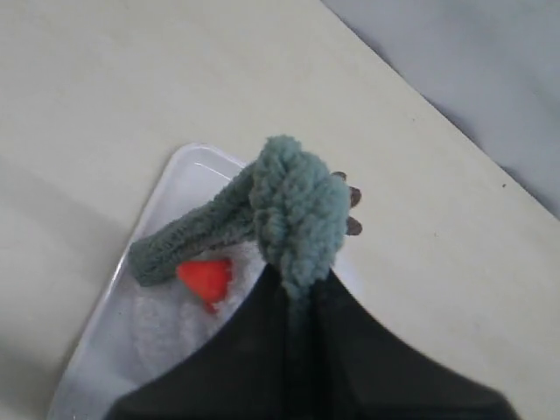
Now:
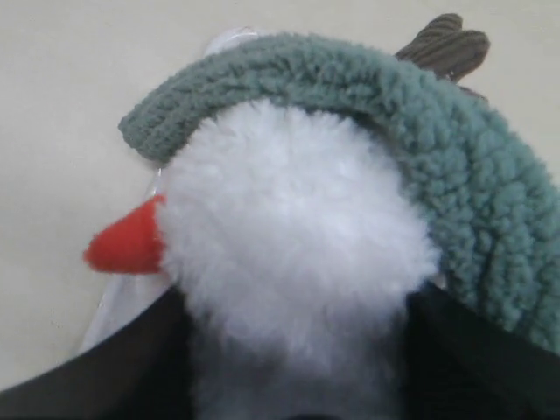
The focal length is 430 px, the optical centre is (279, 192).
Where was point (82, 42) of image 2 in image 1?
[85, 142]
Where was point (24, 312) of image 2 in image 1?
[25, 350]
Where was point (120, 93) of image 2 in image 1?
[111, 181]
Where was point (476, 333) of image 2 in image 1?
on the gripper
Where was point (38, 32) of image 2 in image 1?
[52, 132]
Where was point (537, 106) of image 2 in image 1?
[379, 208]
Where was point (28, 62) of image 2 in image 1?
[42, 154]
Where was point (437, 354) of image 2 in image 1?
on the gripper
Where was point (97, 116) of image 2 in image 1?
[93, 198]
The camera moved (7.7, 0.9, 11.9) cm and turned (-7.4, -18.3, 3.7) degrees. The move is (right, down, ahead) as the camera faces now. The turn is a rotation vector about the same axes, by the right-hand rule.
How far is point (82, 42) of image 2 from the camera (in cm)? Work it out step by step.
In image 1: (85, 142)
Lens distortion: small
With the camera's turn undone = (85, 142) rotated by (7.4, 18.3, -3.7) degrees = (227, 99)
Shift in x = 227 - 82 = 145 px
Pixels from centre = 227 - 279 = -52 px
Depth = (focal length * move right - pixels from centre * move ahead) / shift = (430 * 7.7 - (-52) * 11.9) / 145 = (3311 - (-618.8)) / 145 = 3929.8 / 145 = 27.1 cm
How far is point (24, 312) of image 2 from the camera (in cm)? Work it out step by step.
In image 1: (25, 350)
Lens distortion: small
With the camera's turn undone = (25, 350) rotated by (7.4, 18.3, -3.7) degrees = (198, 285)
Shift in x = 198 - 24 = 174 px
Pixels from centre = 198 - 279 = -81 px
Depth = (focal length * move right - pixels from centre * move ahead) / shift = (430 * 7.7 - (-81) * 11.9) / 174 = (3311 - (-963.9)) / 174 = 4274.9 / 174 = 24.6 cm
